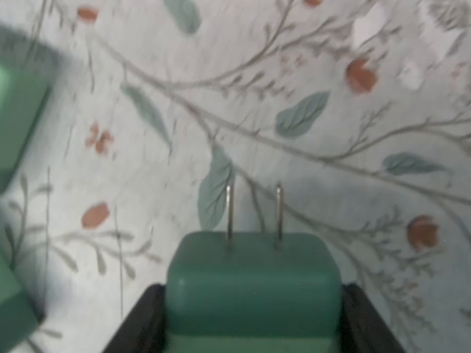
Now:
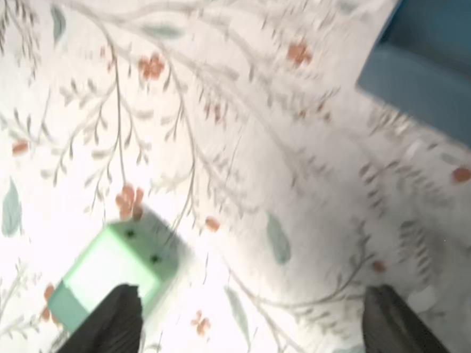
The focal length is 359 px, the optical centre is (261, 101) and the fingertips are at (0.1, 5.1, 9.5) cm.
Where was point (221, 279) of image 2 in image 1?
[115, 77]
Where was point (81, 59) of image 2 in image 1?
out of view
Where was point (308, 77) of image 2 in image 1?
out of view
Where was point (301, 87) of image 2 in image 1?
out of view
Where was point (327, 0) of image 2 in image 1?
out of view
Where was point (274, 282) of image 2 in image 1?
[186, 59]
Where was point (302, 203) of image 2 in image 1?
out of view
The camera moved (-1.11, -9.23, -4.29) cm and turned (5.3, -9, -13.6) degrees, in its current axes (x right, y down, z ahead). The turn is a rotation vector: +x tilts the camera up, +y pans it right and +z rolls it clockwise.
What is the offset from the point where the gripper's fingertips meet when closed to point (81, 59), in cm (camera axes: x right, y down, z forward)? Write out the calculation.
In image 1: out of view, so can't triangulate
Depth by eye ~ 22.4 cm
Right of the camera = (x - centre x) * depth / focal length = (81 - 261) * 22.4 / 359 = -11.2 cm
Down from the camera = (y - centre y) * depth / focal length = (59 - 101) * 22.4 / 359 = -2.6 cm
From the fingertips = (right, down, depth) - fingertips = (-11.2, -2.6, 22.4) - (0.1, 5.1, 9.5) = (-11.3, -7.7, 12.9) cm
Between the fingers? no
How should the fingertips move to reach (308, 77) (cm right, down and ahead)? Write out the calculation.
In image 1: out of view, so can't triangulate
Depth by eye ~ 20.3 cm
Right of the camera = (x - centre x) * depth / focal length = (308 - 261) * 20.3 / 359 = 2.7 cm
Down from the camera = (y - centre y) * depth / focal length = (77 - 101) * 20.3 / 359 = -1.4 cm
From the fingertips = (right, down, depth) - fingertips = (2.7, -1.4, 20.3) - (0.1, 5.1, 9.5) = (2.6, -6.5, 10.8) cm
Between the fingers? no
